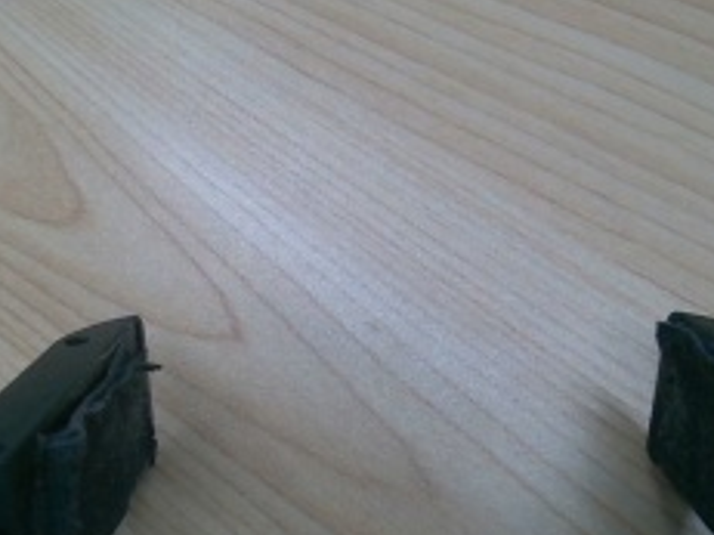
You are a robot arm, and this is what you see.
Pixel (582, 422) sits 10.5 cm from the camera.
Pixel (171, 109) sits 13.8 cm from the camera.
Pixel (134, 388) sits 8.2 cm from the camera.
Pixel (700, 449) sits 8.0 cm from the camera.
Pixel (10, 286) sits 11.5 cm from the camera.
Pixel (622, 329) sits 11.4 cm from the camera.
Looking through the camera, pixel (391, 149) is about 13.4 cm away.
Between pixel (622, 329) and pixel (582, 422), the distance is 1.9 cm.
